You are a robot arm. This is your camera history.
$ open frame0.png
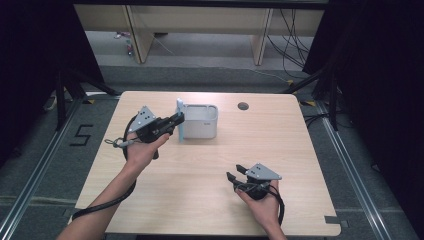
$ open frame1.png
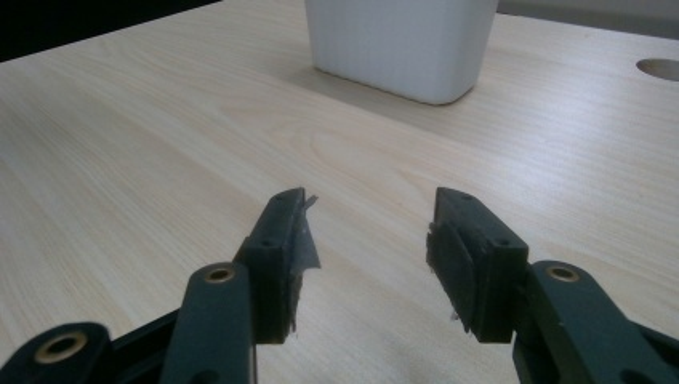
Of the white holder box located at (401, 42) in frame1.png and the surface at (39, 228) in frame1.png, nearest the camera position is the surface at (39, 228) in frame1.png.
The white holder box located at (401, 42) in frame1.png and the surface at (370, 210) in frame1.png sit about 13 cm from each other.
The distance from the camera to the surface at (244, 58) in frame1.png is 35 cm.
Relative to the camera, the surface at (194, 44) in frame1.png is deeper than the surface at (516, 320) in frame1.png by 31 cm.
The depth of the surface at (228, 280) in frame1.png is 7 cm.
